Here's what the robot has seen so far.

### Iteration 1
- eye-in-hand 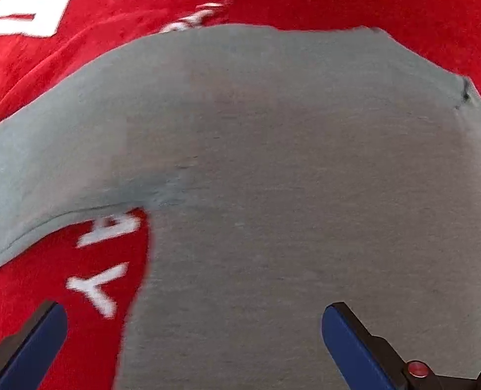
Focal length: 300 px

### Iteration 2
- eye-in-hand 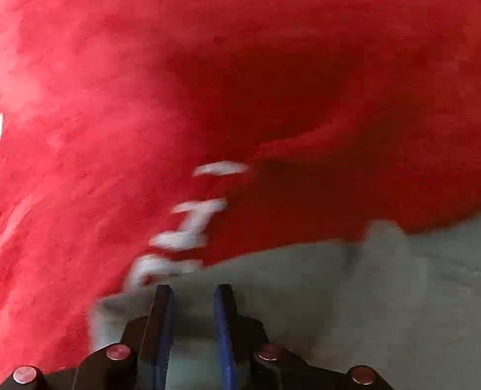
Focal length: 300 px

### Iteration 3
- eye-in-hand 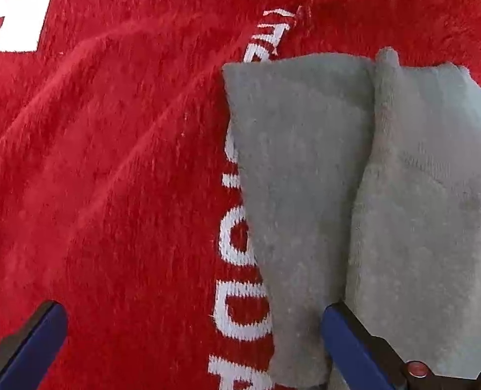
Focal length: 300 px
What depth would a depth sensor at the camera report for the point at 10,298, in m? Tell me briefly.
About 0.105 m from the camera.
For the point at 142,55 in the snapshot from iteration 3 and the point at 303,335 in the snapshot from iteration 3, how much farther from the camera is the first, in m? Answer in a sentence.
It's 0.031 m farther away.
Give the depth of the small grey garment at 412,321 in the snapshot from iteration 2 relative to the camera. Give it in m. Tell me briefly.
0.099 m from the camera.
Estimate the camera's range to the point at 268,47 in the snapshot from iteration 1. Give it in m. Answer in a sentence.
The point at 268,47 in the snapshot from iteration 1 sits about 0.218 m away.
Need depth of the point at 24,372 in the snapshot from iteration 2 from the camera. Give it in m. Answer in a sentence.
I'd say 0.054 m.
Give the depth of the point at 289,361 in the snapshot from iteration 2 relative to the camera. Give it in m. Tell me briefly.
Around 0.072 m.
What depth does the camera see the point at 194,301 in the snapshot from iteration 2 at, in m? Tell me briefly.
Estimated at 0.104 m.
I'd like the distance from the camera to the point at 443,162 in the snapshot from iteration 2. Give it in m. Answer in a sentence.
Its depth is about 0.102 m.
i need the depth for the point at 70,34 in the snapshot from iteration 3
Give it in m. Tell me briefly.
Close to 0.147 m.
